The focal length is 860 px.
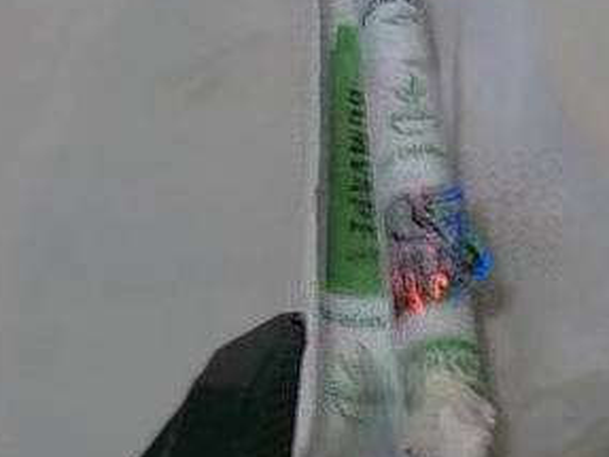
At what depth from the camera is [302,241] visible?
165mm

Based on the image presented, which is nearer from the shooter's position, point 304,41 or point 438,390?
point 438,390

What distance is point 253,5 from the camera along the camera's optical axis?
8.41 inches

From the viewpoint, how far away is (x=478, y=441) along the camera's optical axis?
112mm

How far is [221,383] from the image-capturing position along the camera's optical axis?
0.089 meters

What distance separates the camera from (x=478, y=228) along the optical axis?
14.6cm

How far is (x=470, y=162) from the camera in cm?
15.6

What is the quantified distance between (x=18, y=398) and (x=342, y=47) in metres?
0.099

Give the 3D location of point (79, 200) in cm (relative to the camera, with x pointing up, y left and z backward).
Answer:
(0.6, 5.1, -20.8)

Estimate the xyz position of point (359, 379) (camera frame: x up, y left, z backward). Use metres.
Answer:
(-0.023, -0.009, -0.131)

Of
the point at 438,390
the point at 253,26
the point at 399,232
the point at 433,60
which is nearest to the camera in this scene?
the point at 438,390

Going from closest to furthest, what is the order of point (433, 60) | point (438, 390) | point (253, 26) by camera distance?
point (438, 390), point (433, 60), point (253, 26)

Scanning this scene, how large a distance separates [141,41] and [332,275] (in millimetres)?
106

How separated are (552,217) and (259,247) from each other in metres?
0.059

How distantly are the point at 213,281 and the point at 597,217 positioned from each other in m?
0.076

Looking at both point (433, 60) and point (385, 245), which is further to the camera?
point (433, 60)

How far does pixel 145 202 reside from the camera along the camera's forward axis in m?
0.197

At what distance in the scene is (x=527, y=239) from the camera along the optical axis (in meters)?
0.139

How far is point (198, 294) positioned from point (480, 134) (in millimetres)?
63

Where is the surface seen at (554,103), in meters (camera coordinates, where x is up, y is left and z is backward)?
(0.023, -0.046, -0.152)

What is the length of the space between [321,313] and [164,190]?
0.214ft

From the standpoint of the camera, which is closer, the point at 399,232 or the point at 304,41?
the point at 399,232

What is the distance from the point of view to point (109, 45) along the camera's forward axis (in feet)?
0.764
